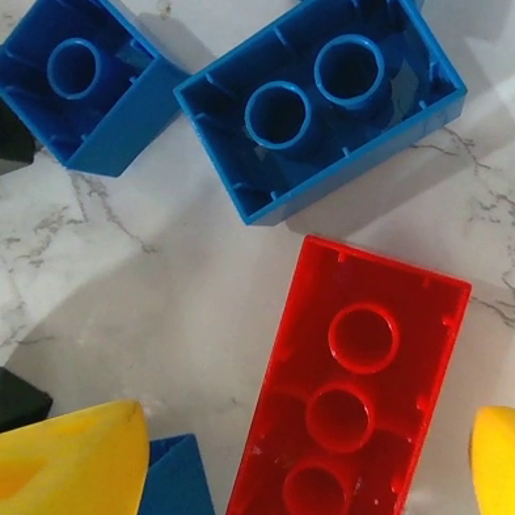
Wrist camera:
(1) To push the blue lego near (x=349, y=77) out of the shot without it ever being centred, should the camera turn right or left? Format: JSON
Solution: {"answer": "left"}
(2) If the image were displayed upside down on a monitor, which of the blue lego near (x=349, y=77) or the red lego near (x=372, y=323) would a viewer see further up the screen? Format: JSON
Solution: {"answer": "the red lego"}
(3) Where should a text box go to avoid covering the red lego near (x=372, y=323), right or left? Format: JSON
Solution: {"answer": "left"}
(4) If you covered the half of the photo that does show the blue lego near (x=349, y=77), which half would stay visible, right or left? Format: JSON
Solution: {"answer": "left"}
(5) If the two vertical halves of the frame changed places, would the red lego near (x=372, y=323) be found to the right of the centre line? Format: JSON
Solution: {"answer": "no"}
